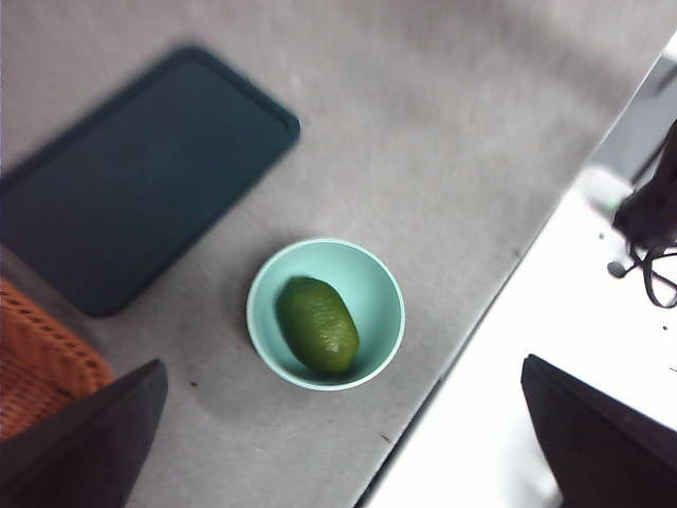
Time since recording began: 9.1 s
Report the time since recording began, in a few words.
9.1 s
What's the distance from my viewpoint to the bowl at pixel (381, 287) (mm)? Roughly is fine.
397 millimetres
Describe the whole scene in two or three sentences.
A light green bowl holding a dark green, oval fruit or vegetable sits on a grey surface. A dark, flat rectangular tray and part of an orange-brown basket with holes are to its left. On the right, beyond the edge of the grey surface, is a bright white area with a dark object and a cable, and two dark gripper fingers show at the bottom corners.
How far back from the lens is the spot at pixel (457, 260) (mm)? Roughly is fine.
460 millimetres
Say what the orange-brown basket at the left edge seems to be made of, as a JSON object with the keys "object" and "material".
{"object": "basket", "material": "plastic"}
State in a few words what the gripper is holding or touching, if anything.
Nothing; the gripper is empty.
